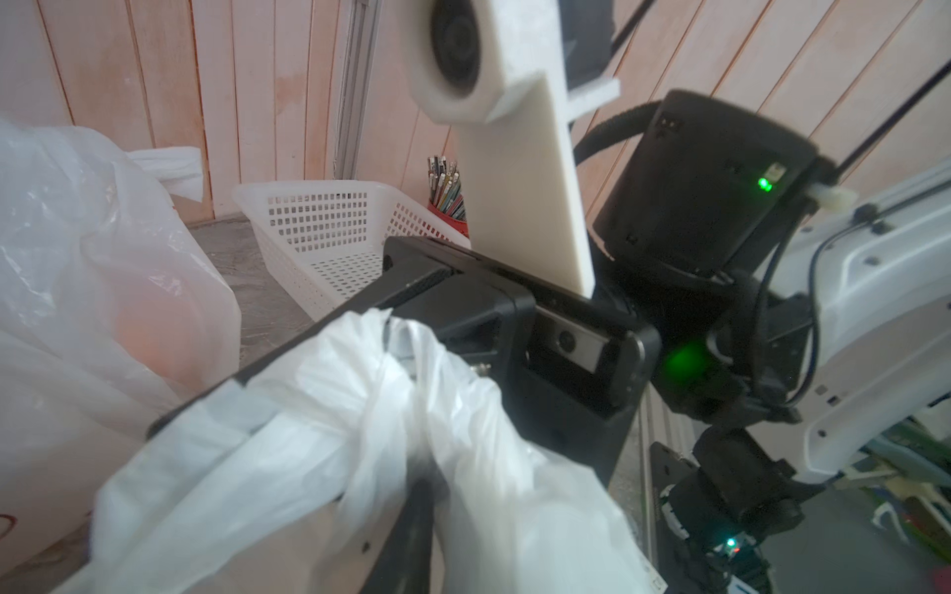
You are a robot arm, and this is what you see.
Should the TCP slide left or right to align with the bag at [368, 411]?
Left, judging by the image.

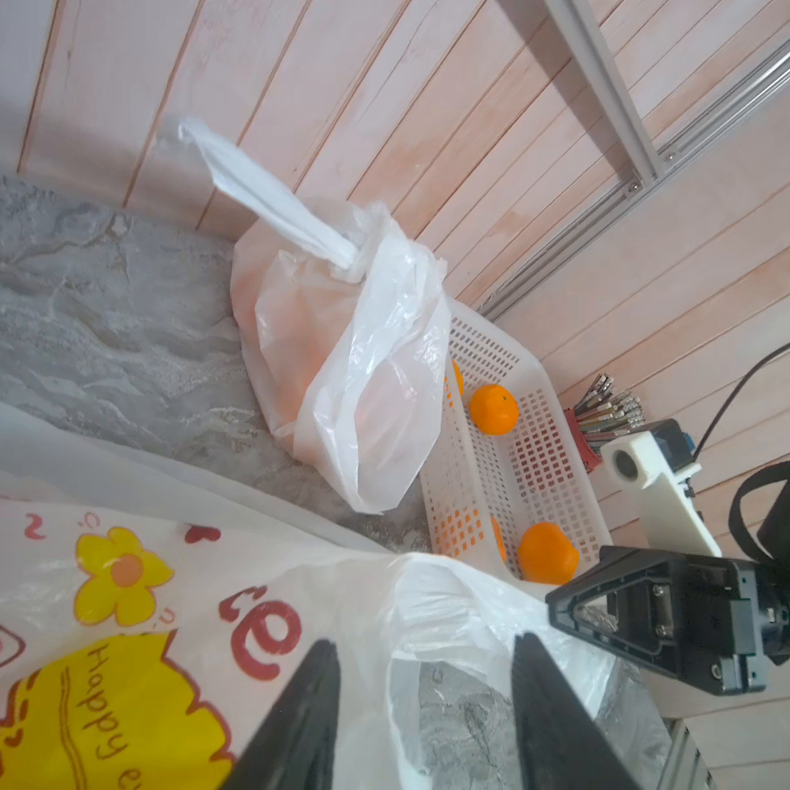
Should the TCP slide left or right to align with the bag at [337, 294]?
Left, judging by the image.

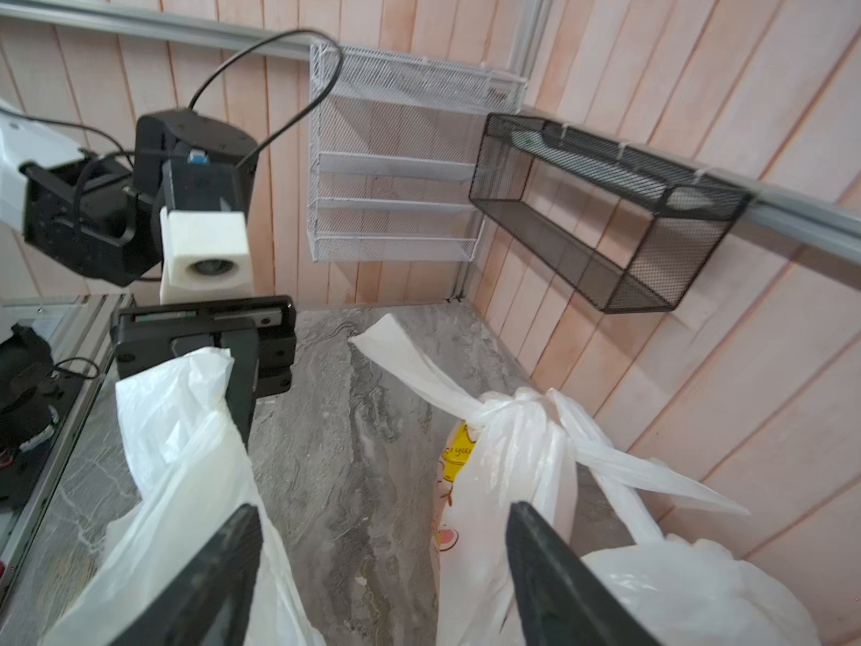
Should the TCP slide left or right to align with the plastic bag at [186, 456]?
Left, judging by the image.

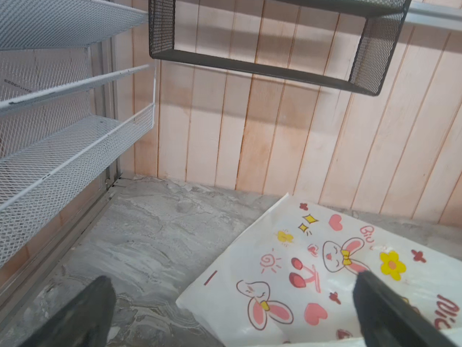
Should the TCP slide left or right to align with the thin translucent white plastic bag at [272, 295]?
Right, judging by the image.

